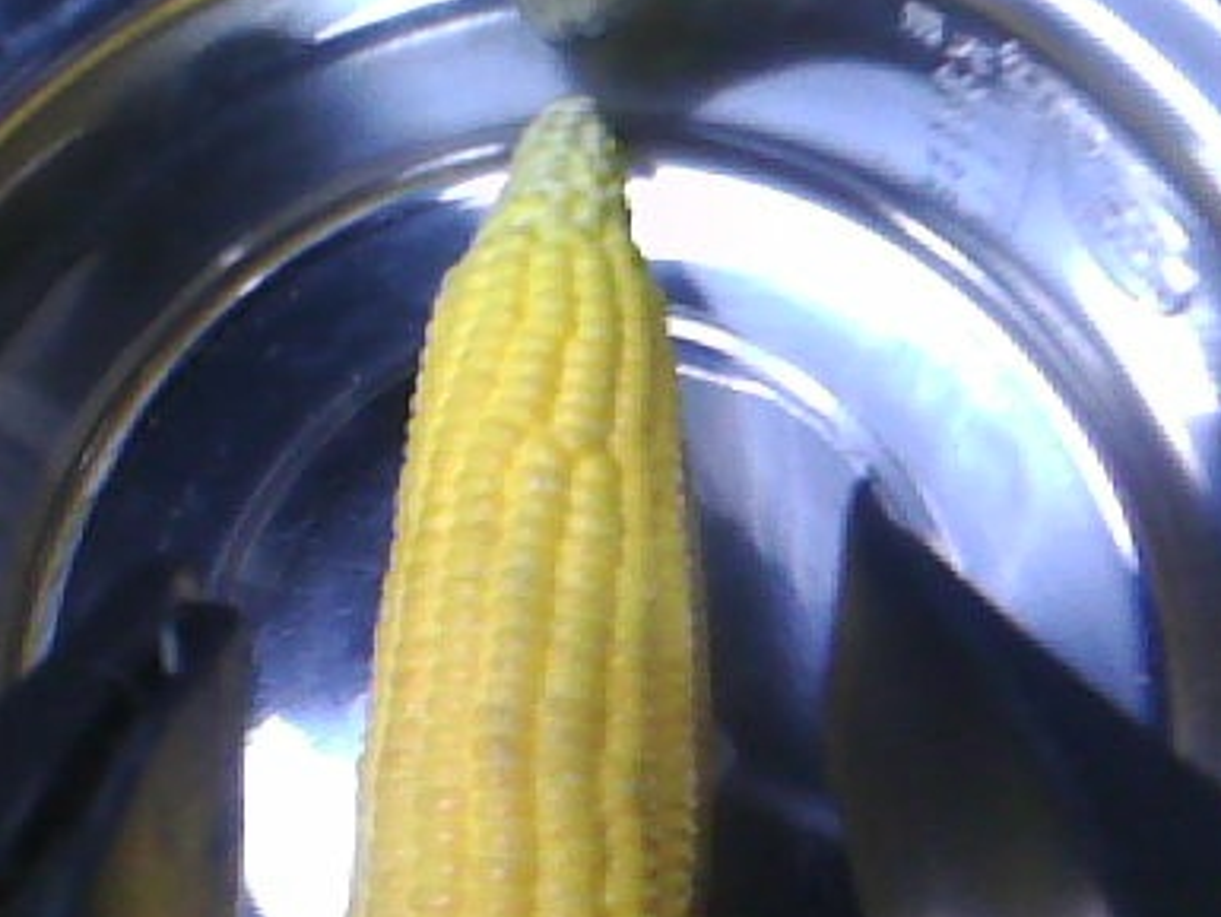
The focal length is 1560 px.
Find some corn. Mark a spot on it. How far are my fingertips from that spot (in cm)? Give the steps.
Where the fingertips would meet: pixel (534, 659), depth: about 11.7 cm
Corn: pixel (528, 813), depth: about 20.5 cm
Forward = object depth - fingertip depth = 20.5 - 11.7 = 8.8 cm
Right of the fingertips: about 0.1 cm
Down from the fingertips: about 4.4 cm
Distance = sqrt(forward^2 + right^2 + down^2) = sqrt(8.8^2 + 0.1^2 + 4.4^2) = 9.8 cm
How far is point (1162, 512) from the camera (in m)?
0.22
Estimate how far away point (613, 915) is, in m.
0.20
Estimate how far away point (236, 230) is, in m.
0.27
